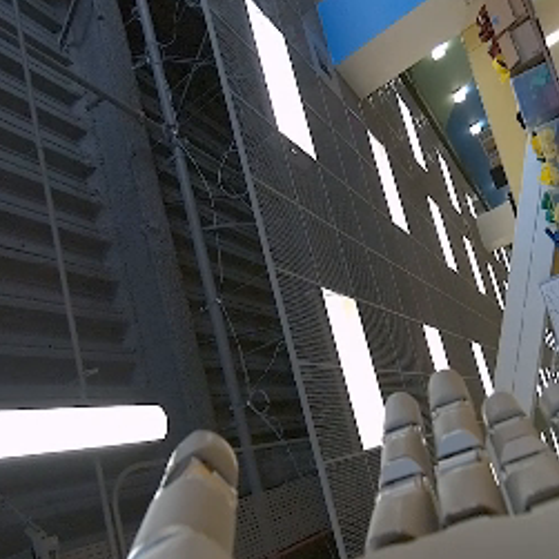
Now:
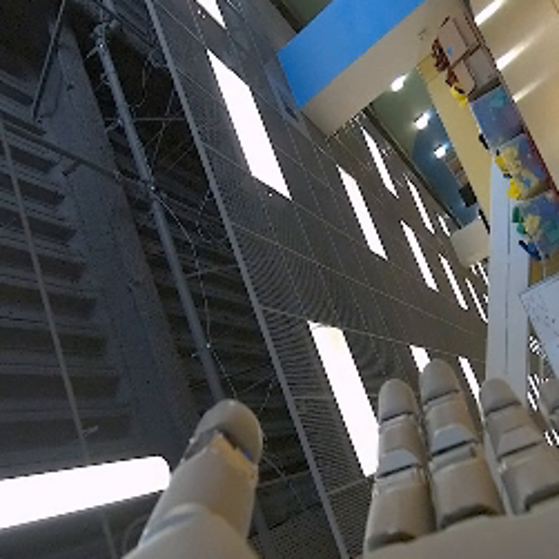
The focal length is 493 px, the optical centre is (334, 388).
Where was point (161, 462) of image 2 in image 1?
[160, 413]
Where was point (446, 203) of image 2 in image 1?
[476, 183]
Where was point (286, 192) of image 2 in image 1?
[312, 153]
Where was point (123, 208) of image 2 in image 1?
[144, 150]
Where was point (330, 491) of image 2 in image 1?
[329, 460]
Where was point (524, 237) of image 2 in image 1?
[551, 225]
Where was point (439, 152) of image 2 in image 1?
[475, 129]
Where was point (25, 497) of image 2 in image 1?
[21, 431]
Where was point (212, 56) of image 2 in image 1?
[249, 1]
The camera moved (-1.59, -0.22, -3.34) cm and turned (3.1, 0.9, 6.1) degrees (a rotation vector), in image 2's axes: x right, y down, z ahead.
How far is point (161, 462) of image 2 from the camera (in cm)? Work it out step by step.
Match in image 1: (160, 413)
Lens distortion: small, but non-square pixels can throw off triangulation
Depth ≈ 199.8 cm
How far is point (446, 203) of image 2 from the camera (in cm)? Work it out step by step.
Match in image 1: (476, 183)
Lens distortion: small, but non-square pixels can throw off triangulation
Depth ≈ 642.8 cm
